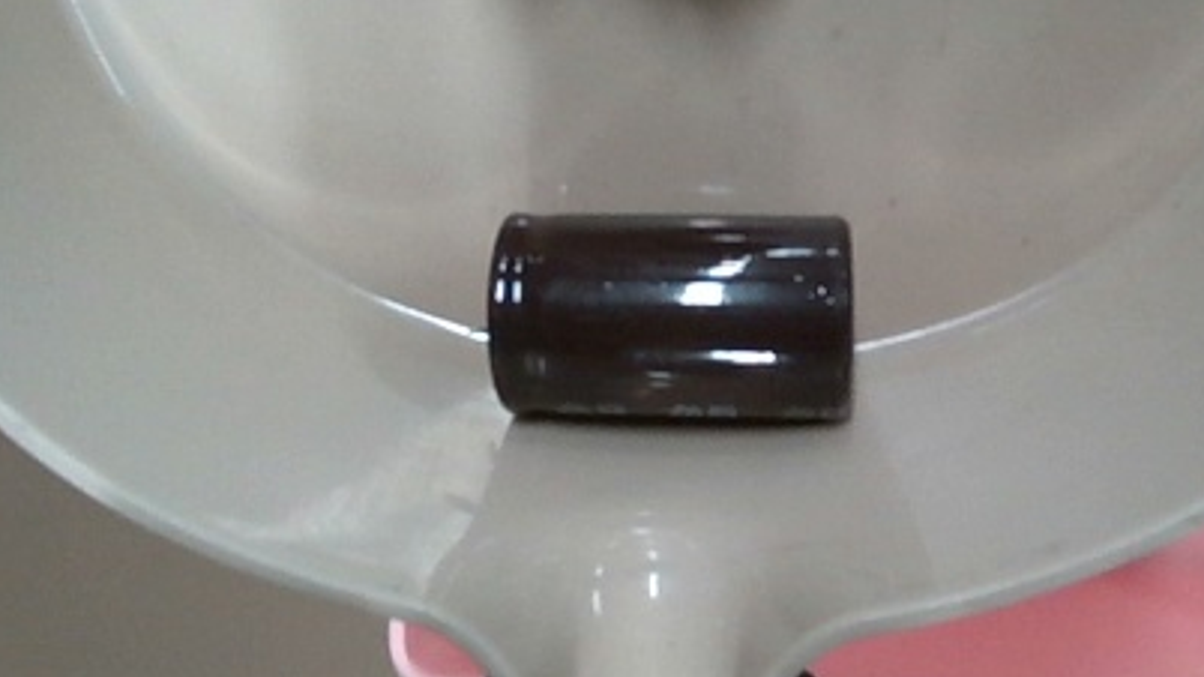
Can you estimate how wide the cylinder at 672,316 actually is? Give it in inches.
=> It's about 1.1 inches across.
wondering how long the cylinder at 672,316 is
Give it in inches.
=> Maybe 2.0 inches.
